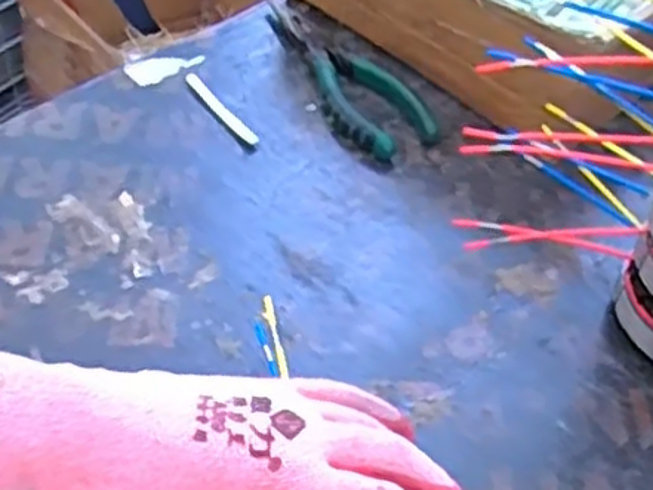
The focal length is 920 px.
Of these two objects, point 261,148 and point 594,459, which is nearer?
point 594,459

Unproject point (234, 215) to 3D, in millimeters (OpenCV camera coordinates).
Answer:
(-49, -16, 508)

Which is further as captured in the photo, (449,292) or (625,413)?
(449,292)

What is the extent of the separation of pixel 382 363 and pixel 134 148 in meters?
0.20

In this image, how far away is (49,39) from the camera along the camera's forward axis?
1126 mm

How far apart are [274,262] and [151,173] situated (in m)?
0.09

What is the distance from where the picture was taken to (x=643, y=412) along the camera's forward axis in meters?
0.44

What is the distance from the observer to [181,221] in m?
0.50

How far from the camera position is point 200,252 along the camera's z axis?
48.9 centimetres

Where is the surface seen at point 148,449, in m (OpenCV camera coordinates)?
(-0.058, 0.068, 0.312)

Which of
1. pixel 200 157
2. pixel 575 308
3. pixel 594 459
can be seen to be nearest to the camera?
pixel 594 459

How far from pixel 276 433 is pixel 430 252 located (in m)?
0.19

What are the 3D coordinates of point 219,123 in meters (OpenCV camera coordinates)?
(-0.061, -0.070, 0.550)

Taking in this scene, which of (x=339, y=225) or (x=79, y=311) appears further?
(x=339, y=225)

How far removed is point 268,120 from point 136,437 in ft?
0.93

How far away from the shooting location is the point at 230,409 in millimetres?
331

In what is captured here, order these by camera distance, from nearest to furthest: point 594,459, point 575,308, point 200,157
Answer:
point 594,459 < point 575,308 < point 200,157

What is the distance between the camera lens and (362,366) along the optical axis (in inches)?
17.48

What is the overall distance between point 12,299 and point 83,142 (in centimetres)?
11.3

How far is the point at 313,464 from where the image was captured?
0.32 meters

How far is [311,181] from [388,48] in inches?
4.84

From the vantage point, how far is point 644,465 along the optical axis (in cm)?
41.8

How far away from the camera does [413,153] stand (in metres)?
0.55
